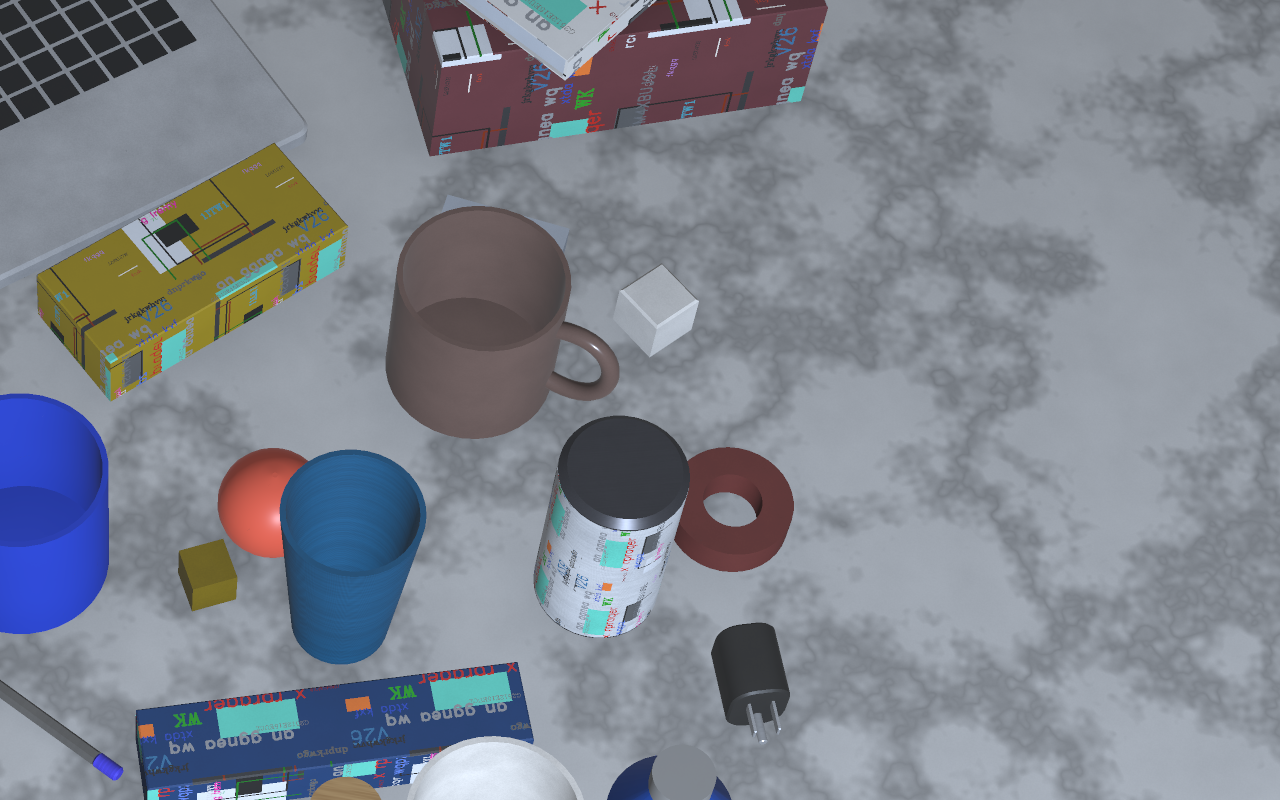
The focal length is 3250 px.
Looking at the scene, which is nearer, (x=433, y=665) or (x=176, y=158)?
(x=433, y=665)

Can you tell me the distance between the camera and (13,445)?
1655 millimetres

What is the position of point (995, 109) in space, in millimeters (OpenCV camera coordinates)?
(209, -171, 1915)

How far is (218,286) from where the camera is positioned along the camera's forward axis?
5.674ft

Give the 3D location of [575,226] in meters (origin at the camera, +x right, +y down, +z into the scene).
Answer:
(-0.036, -0.098, 1.830)

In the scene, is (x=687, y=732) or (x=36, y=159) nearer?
(x=687, y=732)

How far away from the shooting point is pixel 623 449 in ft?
5.291

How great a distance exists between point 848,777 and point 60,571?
0.413 m

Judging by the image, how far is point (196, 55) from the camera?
6.044 feet

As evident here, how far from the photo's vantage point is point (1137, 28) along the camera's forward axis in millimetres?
1963

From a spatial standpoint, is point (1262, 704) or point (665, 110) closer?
point (1262, 704)

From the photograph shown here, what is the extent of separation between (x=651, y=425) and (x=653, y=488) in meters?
0.037

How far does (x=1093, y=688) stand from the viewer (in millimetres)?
1718

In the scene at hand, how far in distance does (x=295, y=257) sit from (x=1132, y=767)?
52.0 centimetres

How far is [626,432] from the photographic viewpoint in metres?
1.618

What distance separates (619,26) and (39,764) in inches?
20.13

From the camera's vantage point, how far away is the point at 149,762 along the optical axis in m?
1.585

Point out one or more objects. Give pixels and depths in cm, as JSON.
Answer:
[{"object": "cube", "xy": [655, 310], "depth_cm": 176.9}]
